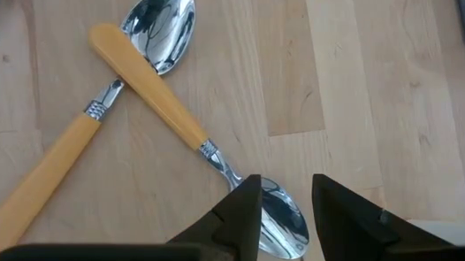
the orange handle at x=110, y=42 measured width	1.6 cm.
